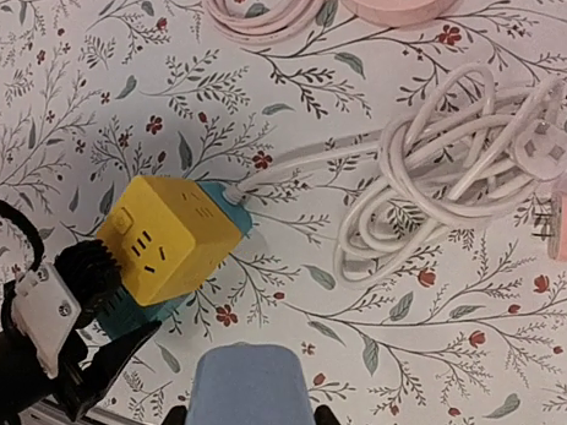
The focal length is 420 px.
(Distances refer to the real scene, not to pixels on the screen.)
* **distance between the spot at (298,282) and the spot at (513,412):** 18.8 centimetres.
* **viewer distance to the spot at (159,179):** 23.9 centimetres.
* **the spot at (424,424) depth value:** 26.8 centimetres.
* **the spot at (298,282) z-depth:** 29.9 centimetres.
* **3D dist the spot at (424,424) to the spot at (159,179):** 25.0 centimetres.
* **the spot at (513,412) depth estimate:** 24.6 centimetres.
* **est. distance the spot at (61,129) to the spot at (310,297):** 29.7 centimetres.
